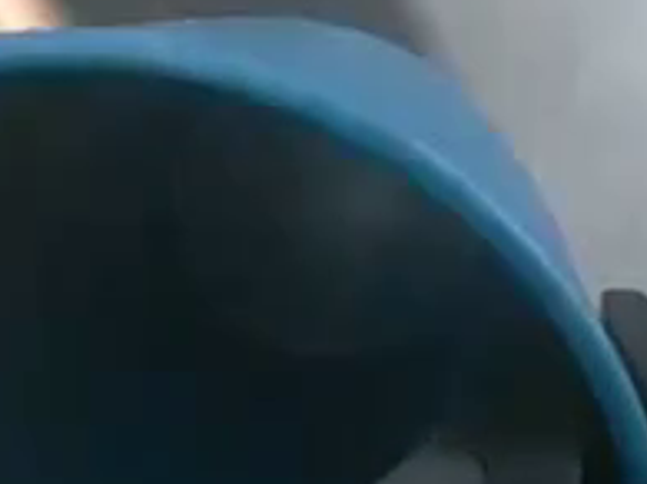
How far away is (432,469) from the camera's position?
6.7 centimetres

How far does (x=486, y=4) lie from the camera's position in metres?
1.152

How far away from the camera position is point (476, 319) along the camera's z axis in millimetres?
165

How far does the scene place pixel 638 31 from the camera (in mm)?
1194

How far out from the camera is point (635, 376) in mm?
82

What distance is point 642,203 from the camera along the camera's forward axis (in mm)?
1188

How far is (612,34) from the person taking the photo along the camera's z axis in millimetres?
1186

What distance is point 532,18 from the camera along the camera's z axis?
116.3 centimetres
